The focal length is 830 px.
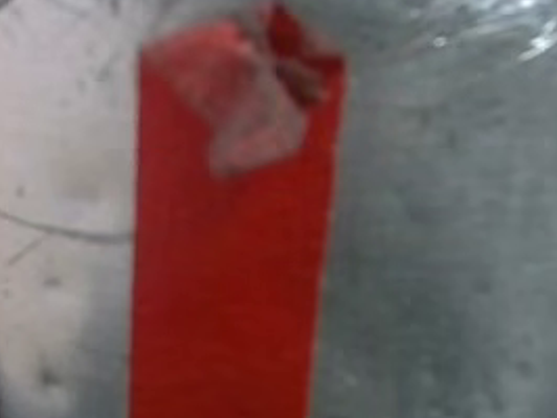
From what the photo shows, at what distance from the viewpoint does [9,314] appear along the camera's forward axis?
0.059 meters

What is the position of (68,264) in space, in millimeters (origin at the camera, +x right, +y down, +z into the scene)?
(-16, 4, 60)

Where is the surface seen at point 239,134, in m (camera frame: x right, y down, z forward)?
(-0.003, -0.005, 0.058)

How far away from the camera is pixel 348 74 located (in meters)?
0.058

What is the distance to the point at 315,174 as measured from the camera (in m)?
0.060

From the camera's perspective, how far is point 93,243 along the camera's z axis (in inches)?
2.38

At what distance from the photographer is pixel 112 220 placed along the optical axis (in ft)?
0.198

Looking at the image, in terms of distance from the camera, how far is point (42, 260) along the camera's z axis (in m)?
0.060

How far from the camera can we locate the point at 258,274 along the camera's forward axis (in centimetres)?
6.1

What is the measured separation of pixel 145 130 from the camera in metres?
0.059

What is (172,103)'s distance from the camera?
2.29 inches

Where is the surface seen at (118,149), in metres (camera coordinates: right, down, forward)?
(-0.012, -0.004, 0.059)
